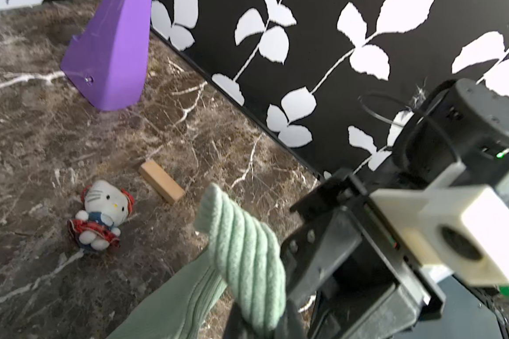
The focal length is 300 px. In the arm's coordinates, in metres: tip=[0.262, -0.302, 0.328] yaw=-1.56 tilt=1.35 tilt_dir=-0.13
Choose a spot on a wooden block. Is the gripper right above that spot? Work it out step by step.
Wooden block: pixel (159, 180)
Going straight down, the gripper lands: below the image
Error right in the image: about -0.013 m
Error up in the image: about 0.273 m
Image right, in the arm's axes = (cos(yaw), sin(yaw)) = (cos(-1.56), sin(-1.56)) = (0.011, -1.000)
Image up, in the arm's axes = (-sin(yaw), cos(yaw)) = (1.000, 0.011)
Move = error right * image right + error up * image up = -0.013 * (0.011, -1.000) + 0.273 * (1.000, 0.011) = (0.273, 0.016) m
Goal = tip + move = (0.262, -0.302) + (0.273, 0.016) = (0.535, -0.286) m
Length of the move = sqrt(0.273^2 + 0.016^2) = 0.273 m
Lined up (within 0.02 m)? 0.273 >= 0.02, so no
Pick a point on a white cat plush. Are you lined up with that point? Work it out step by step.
White cat plush: pixel (107, 202)
Going straight down, the gripper lands: below the image
Error right in the image: about -0.068 m
Error up in the image: about 0.193 m
Image right, in the arm's axes = (cos(yaw), sin(yaw)) = (cos(-1.56), sin(-1.56)) = (0.011, -1.000)
Image up, in the arm's axes = (-sin(yaw), cos(yaw)) = (1.000, 0.011)
Move = error right * image right + error up * image up = -0.068 * (0.011, -1.000) + 0.193 * (1.000, 0.011) = (0.192, 0.070) m
Goal = tip + move = (0.262, -0.302) + (0.192, 0.070) = (0.454, -0.232) m
Length of the move = sqrt(0.192^2 + 0.070^2) = 0.204 m
Lined up (within 0.02 m)? 0.204 >= 0.02, so no
